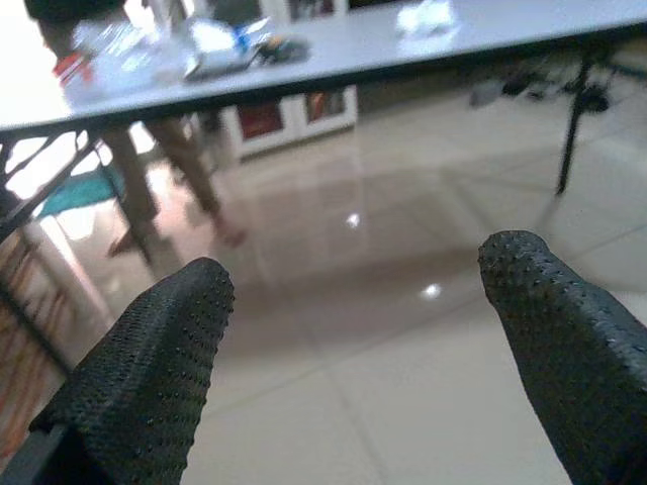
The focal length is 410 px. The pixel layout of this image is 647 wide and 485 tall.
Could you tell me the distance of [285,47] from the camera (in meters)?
0.662

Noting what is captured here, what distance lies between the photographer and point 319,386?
0.950 meters

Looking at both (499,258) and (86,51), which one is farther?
(86,51)

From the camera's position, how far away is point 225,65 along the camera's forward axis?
0.646 meters

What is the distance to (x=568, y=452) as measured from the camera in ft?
0.232

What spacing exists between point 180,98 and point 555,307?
60.8 cm

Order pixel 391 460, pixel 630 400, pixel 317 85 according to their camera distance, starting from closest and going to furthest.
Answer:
pixel 630 400 → pixel 317 85 → pixel 391 460

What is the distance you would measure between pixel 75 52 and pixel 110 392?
72.2 centimetres

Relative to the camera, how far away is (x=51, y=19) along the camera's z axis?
1.085 metres

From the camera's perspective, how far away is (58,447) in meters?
0.076

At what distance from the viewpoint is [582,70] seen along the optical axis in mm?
1193

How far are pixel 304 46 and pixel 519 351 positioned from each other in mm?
684

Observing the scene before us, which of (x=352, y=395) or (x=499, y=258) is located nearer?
(x=499, y=258)

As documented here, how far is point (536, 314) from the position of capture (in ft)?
0.265

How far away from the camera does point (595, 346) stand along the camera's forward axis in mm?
64

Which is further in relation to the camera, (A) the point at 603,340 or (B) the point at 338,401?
(B) the point at 338,401

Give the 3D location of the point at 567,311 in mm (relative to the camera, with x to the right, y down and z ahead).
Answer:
(42, 12, 72)

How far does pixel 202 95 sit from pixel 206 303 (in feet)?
1.856

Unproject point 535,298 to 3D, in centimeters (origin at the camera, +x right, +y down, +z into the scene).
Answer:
(4.1, 1.1, 8.2)

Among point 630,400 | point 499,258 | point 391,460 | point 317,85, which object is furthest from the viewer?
point 391,460

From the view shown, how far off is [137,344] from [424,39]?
2.430ft

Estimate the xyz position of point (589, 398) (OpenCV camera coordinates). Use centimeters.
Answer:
(4.0, 2.4, 6.3)
